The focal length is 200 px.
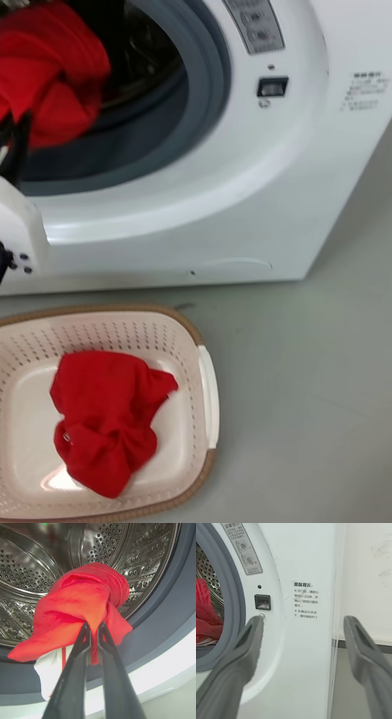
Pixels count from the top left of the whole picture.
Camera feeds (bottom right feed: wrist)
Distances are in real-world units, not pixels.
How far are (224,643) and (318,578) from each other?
20.1 centimetres

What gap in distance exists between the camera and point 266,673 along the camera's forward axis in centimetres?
34.1

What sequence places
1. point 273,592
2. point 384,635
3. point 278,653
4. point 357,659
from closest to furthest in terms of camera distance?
point 357,659
point 273,592
point 278,653
point 384,635

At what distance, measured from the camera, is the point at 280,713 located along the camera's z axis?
366 millimetres

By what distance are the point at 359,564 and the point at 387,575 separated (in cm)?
11.8

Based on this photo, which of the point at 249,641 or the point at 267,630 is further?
the point at 267,630

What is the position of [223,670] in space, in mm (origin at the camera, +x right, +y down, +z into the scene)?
(-26, 18, 76)

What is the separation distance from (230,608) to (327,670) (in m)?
0.169

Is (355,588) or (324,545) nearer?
(324,545)

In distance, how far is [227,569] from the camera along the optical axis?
0.277m

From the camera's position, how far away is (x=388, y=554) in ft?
2.494

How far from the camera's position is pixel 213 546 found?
265 mm

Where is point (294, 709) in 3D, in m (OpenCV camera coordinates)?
(0.001, 0.149, 0.351)

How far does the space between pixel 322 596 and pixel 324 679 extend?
0.132m

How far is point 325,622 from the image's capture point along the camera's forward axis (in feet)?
0.841

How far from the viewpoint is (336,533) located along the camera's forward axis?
0.674 ft

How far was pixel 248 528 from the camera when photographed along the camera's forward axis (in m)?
0.243
